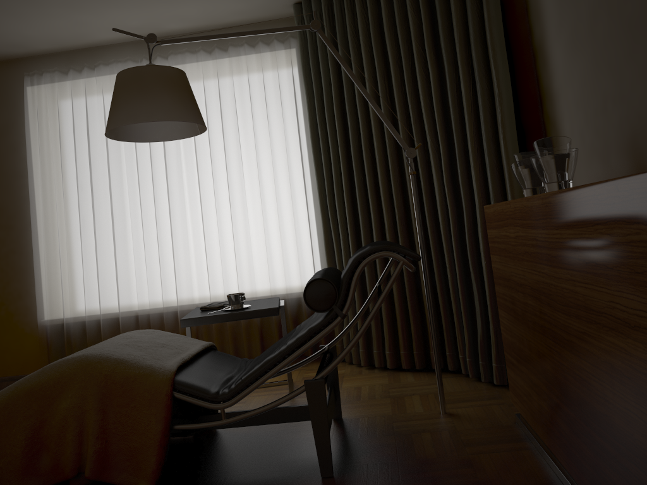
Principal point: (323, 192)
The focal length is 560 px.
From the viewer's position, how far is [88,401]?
206 centimetres

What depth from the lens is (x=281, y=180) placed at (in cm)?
396

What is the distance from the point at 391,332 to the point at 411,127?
4.02 ft

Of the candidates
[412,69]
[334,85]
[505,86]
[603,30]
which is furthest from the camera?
[334,85]

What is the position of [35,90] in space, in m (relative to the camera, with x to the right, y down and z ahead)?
(-2.14, -0.76, 4.15)

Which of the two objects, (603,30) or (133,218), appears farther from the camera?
(133,218)

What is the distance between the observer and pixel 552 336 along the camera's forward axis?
1.62 metres

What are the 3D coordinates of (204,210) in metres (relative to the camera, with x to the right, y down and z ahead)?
(-0.85, 0.13, 3.96)

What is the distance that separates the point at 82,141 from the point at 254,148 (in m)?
1.28

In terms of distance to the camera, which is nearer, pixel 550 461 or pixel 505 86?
pixel 550 461

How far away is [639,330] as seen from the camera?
1064 millimetres

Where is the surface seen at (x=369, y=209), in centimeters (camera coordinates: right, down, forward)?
(29, 11, 349)

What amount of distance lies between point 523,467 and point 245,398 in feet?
5.51

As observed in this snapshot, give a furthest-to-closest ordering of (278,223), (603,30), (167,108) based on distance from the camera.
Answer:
(278,223) > (167,108) > (603,30)

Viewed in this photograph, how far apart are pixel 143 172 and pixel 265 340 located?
1490 millimetres

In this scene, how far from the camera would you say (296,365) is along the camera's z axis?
260 centimetres

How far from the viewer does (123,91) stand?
241cm

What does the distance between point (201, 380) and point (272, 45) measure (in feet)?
8.51

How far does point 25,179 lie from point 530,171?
3678 millimetres

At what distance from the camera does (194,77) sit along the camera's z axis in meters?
4.06

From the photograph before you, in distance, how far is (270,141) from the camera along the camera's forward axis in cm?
395

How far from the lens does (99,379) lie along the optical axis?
2.08 m

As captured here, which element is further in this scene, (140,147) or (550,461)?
(140,147)
